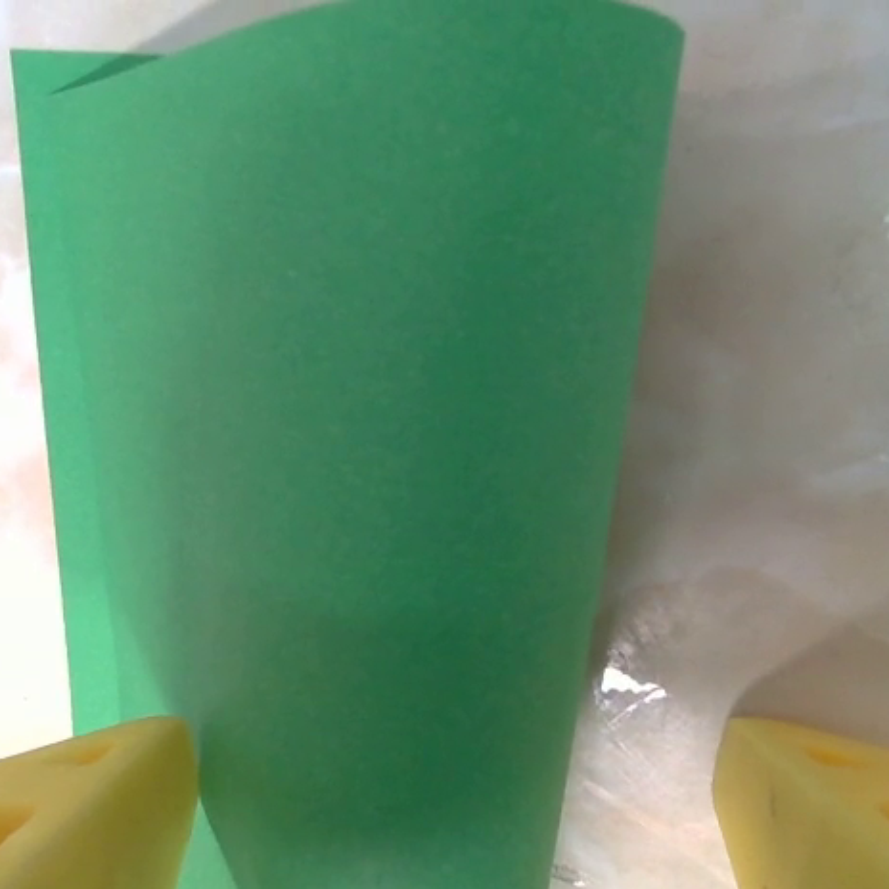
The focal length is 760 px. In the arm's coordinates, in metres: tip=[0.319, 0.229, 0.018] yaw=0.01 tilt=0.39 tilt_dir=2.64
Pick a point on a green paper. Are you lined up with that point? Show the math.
Green paper: pixel (341, 238)
Spot straight below the gripper: (459, 752)
Error right in the image ≈ -0.004 m
Error up in the image ≈ 0.061 m
Image right, in the arm's axes = (cos(yaw), sin(yaw)) = (cos(0.01), sin(0.01)) = (1.000, 0.010)
Image up, in the arm's axes = (-sin(yaw), cos(yaw)) = (-0.010, 1.000)
Move = error right × image right + error up × image up = -0.004 × (1.000, 0.010) + 0.061 × (-0.010, 1.000) = (-0.005, 0.061) m
New position = tip + move = (0.319, 0.229) + (-0.005, 0.061) = (0.314, 0.290) m
Distance to move = √((-0.005)² + 0.061²) = 0.061 m
Lined up (within 0.02 m)? 0.061 ≥ 0.02, so no
